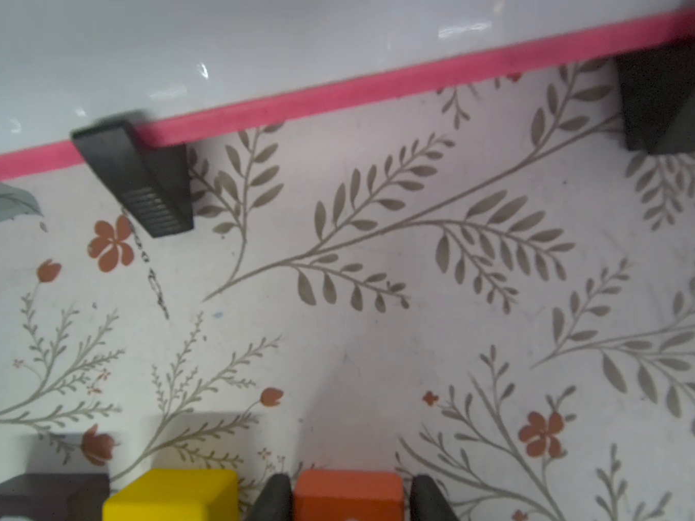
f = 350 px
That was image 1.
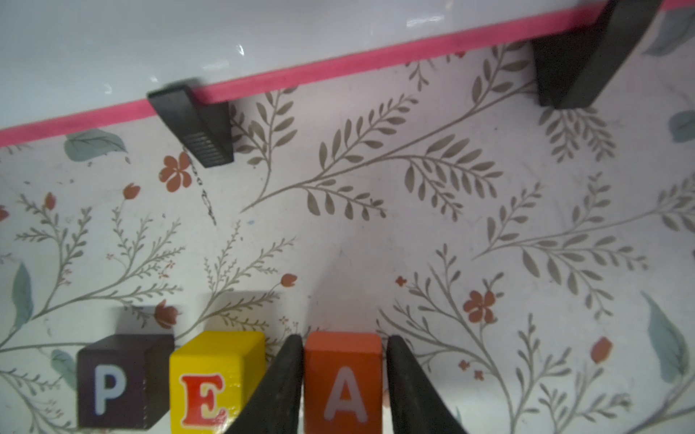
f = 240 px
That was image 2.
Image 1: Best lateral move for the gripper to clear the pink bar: left.
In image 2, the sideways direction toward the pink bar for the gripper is right.
